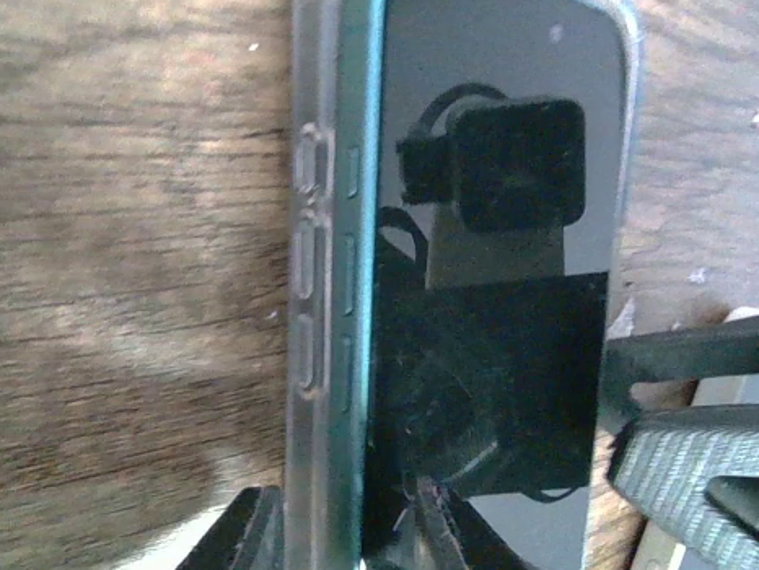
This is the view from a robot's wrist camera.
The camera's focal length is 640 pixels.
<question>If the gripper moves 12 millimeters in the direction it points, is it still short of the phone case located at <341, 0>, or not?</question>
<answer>Yes</answer>
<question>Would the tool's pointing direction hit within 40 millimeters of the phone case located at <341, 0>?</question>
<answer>No</answer>
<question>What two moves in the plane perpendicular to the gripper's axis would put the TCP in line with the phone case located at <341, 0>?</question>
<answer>1 millimeter to the left, 71 millimeters up</answer>
